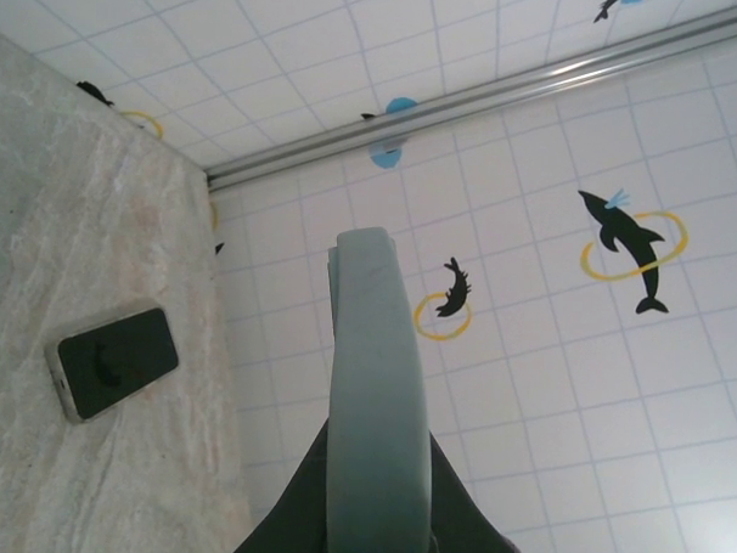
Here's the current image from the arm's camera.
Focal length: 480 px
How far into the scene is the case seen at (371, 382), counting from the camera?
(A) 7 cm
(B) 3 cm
A
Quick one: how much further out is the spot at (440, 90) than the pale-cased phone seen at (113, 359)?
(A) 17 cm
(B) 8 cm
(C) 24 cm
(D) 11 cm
C
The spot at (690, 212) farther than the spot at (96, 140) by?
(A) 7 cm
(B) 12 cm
B
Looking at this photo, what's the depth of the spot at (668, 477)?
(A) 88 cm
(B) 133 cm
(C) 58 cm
C
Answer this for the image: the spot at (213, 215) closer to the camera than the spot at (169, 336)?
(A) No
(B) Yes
A
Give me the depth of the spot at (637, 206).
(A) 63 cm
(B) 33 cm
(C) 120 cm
A
